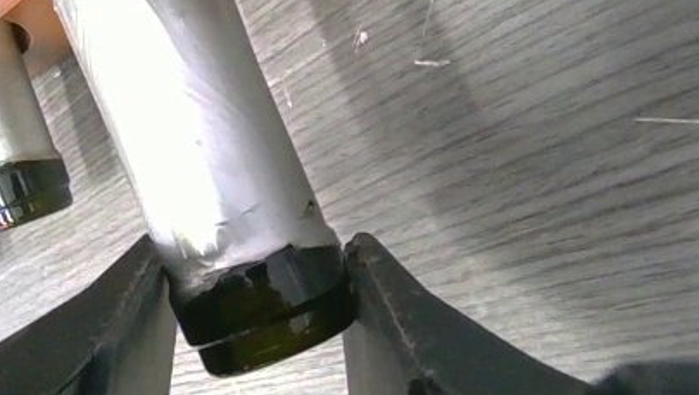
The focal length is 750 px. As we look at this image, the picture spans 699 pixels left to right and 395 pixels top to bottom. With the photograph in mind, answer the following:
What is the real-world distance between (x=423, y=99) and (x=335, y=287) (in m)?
0.05

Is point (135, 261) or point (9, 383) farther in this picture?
point (135, 261)

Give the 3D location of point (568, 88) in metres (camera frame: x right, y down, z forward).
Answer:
(0.039, -0.020, 0.138)

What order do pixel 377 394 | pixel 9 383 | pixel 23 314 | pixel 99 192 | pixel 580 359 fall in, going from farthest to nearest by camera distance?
pixel 23 314, pixel 99 192, pixel 580 359, pixel 377 394, pixel 9 383

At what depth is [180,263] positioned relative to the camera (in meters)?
0.12

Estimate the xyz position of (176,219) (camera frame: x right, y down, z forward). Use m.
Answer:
(-0.028, 0.004, 0.119)

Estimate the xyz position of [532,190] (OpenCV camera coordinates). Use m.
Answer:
(0.034, -0.001, 0.146)

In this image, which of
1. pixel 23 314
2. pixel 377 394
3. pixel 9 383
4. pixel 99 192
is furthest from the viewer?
pixel 23 314

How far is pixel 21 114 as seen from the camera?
7.90 inches

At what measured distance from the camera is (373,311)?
0.11 m

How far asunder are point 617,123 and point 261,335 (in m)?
0.07

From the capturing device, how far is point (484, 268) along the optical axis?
156mm

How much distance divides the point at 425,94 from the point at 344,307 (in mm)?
52

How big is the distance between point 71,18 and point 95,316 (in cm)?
5.3

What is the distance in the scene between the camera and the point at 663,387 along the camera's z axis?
0.04 meters

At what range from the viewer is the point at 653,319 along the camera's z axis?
137 mm

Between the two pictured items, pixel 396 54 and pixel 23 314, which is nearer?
pixel 396 54

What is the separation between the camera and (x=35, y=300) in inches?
11.07

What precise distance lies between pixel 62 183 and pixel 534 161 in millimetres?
132

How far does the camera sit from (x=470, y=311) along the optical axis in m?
0.16

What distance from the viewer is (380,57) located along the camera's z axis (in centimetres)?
16.1
